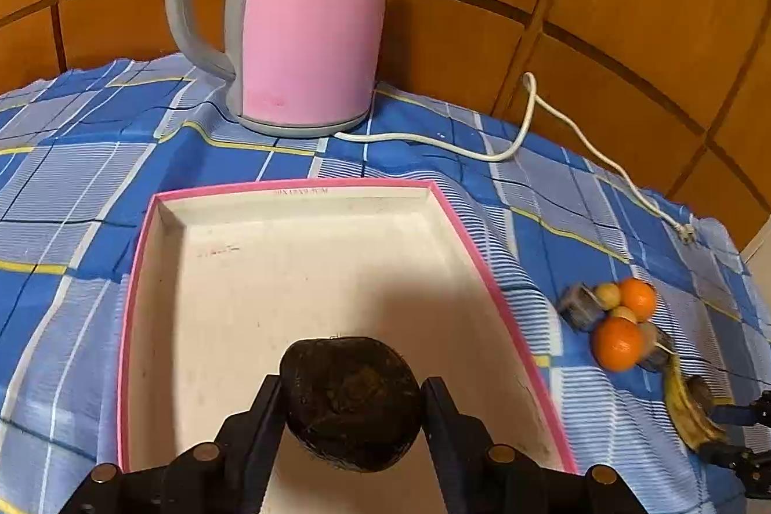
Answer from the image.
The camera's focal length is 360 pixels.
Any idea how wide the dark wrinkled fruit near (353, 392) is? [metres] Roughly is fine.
0.04 metres
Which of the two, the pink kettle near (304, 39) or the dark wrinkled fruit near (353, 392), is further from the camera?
the pink kettle
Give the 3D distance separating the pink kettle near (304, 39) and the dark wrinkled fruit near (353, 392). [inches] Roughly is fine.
10 inches
